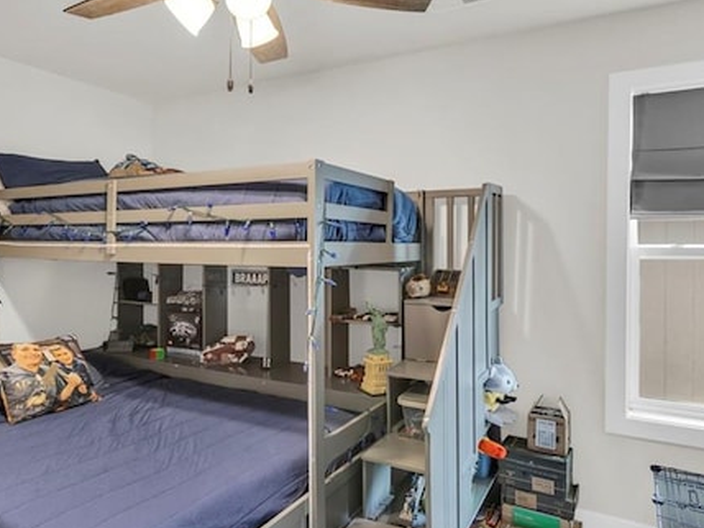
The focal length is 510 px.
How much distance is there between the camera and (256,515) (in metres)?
1.83

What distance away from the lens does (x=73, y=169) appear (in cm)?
333

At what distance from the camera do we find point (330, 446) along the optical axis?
6.93ft

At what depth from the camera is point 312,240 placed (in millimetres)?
1829

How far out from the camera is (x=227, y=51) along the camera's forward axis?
3.01 m

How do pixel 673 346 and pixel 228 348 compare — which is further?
pixel 228 348

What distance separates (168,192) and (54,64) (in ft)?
5.72

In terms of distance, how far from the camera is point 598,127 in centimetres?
265

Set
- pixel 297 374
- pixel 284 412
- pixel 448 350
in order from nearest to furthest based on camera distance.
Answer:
pixel 448 350 < pixel 284 412 < pixel 297 374

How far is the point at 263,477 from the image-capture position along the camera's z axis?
6.35 ft

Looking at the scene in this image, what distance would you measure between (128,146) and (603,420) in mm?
3769

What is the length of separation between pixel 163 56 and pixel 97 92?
3.07ft

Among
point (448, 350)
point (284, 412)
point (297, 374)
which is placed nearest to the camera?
point (448, 350)

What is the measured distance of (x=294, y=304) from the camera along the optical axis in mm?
3505

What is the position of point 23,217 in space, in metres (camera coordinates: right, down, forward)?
(-1.91, -0.27, 2.87)

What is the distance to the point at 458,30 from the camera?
2764mm

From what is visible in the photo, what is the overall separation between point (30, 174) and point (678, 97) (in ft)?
12.1

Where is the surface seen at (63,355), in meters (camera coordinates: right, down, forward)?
(-1.64, 0.51, 2.83)

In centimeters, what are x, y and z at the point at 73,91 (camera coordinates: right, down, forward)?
(-199, -124, 349)

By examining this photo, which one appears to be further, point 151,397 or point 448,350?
point 151,397

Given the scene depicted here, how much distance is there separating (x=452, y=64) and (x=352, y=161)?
85cm

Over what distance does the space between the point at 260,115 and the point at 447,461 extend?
2.74m

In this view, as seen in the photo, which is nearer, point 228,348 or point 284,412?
point 284,412
